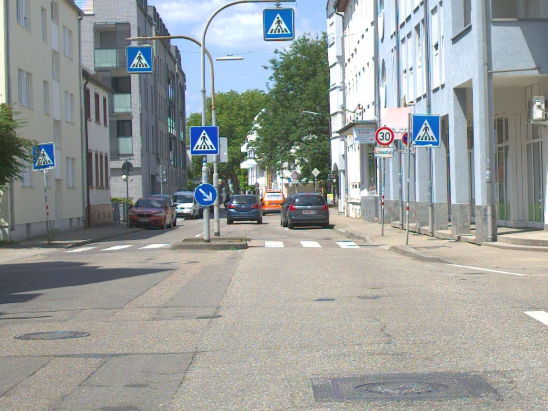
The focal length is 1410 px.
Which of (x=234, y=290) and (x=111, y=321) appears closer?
(x=111, y=321)

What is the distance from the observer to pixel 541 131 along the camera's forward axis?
3644cm

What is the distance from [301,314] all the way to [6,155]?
1069 inches

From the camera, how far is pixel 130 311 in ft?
56.7

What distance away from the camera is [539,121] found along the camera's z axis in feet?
109

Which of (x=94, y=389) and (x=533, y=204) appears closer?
(x=94, y=389)

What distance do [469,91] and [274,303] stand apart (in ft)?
64.3

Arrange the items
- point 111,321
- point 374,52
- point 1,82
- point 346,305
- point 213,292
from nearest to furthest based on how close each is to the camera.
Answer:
point 111,321 → point 346,305 → point 213,292 → point 1,82 → point 374,52

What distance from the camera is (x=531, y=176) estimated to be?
121 feet

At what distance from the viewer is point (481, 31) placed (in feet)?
111

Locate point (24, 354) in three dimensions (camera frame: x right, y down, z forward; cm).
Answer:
(-229, 136, 1307)

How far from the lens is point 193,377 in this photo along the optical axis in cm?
1130

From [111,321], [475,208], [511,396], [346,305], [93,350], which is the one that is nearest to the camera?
[511,396]

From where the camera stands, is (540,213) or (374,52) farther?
(374,52)

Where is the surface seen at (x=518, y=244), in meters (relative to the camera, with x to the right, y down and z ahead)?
(5.25, 0.82, 30.18)

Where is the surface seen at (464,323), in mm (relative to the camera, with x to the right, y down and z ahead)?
(1993, 1230, 14691)

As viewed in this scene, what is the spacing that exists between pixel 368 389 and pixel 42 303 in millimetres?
9751

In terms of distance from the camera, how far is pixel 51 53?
172ft

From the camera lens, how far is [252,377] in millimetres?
11144

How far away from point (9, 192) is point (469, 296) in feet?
93.1

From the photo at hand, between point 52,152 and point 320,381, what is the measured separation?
113 feet

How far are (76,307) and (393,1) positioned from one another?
130 ft

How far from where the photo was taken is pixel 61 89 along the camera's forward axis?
5475 cm
